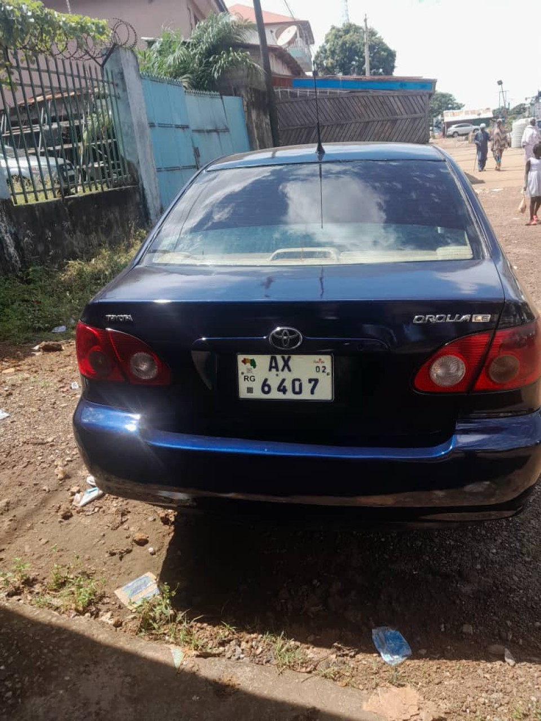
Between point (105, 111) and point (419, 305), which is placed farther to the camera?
point (105, 111)

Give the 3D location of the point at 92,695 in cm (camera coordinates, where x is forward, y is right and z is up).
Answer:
(174, -52, -98)

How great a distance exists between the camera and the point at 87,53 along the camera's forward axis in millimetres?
7434

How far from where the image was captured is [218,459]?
72.9 inches

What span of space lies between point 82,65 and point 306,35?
136 feet

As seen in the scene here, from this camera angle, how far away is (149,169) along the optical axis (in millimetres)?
9078

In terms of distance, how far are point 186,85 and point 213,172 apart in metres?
12.5

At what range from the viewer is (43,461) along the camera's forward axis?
3.21m

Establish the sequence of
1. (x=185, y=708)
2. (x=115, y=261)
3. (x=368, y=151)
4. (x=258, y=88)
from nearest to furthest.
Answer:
1. (x=185, y=708)
2. (x=368, y=151)
3. (x=115, y=261)
4. (x=258, y=88)

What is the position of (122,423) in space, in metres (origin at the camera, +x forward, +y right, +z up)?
(1.97, -0.49, -0.21)

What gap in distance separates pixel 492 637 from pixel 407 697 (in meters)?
0.41

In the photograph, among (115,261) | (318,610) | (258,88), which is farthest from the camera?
(258,88)

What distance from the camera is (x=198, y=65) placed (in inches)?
580

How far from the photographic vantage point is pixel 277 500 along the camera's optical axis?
186 centimetres

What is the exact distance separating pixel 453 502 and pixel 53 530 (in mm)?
1772

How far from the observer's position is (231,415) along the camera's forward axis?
189cm

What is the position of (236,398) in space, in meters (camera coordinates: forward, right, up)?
(1.86, -0.11, -0.12)

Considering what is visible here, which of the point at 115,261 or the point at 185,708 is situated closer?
the point at 185,708

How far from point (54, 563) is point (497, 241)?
2199 millimetres

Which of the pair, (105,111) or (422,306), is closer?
(422,306)

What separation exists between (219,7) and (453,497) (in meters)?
28.4

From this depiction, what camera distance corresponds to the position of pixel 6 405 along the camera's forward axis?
12.8ft

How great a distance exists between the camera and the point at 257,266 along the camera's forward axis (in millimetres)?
2143
